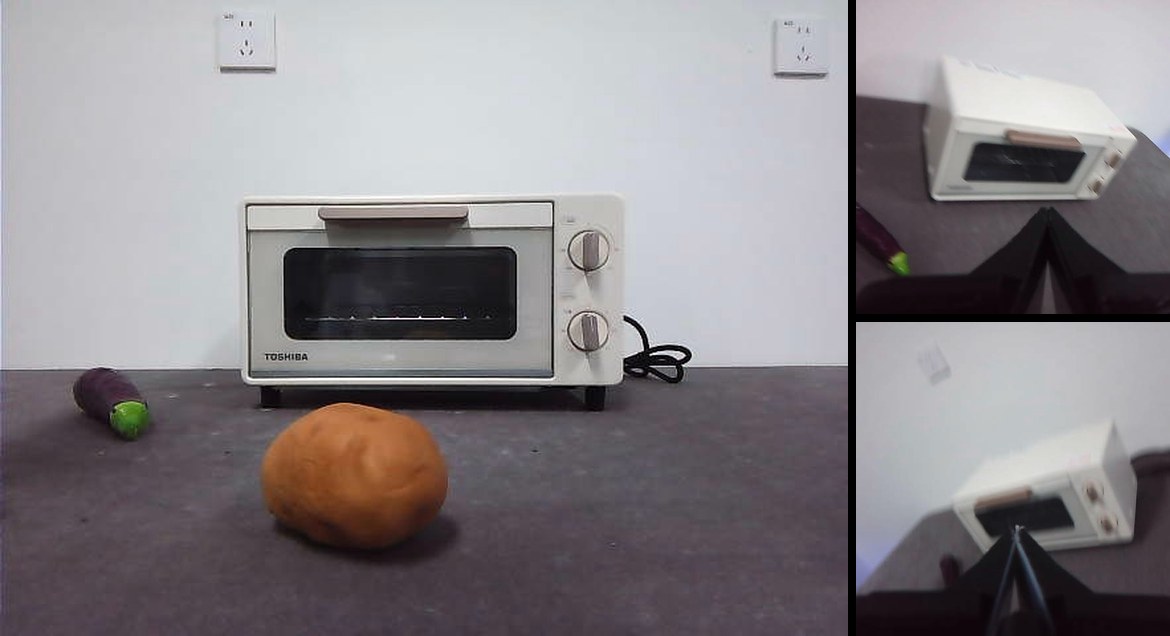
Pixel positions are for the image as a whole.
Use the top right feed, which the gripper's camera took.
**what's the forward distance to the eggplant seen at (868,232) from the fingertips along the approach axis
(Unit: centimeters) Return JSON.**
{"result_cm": 24.0}

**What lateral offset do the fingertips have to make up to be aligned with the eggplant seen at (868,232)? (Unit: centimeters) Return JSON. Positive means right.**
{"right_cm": -24.3}

